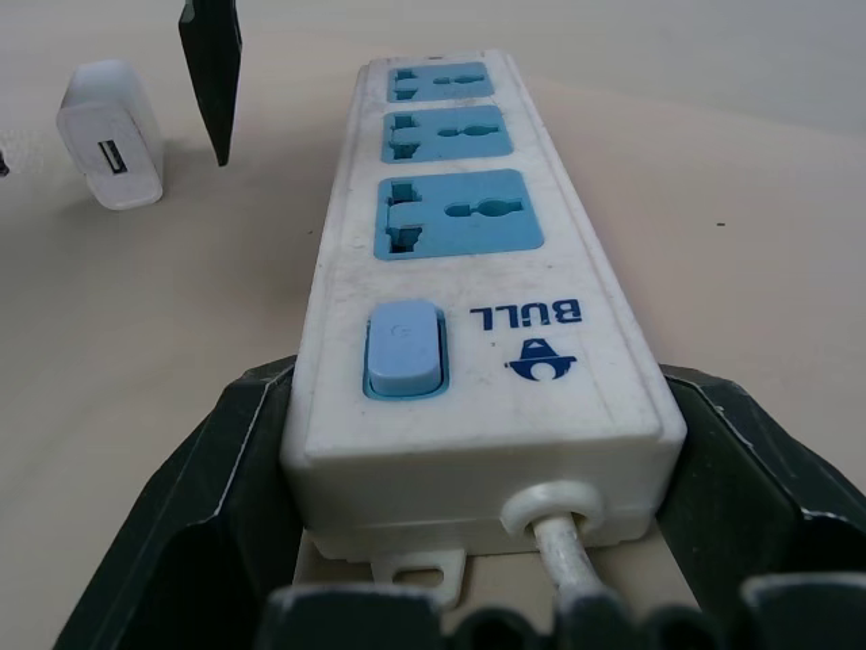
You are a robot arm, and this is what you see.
Any idea how wide the pale blue switch at (403,352) is? Answer in millimeters.
11 mm
Find which of the pale blue switch at (403,352) and the white charger at (106,122) lies farther from the camera.
[A] the pale blue switch [B] the white charger
B
Measure how far the pale blue switch at (403,352) and the white charger at (106,122) are from each other.
[A] 165 mm [B] 112 mm
A
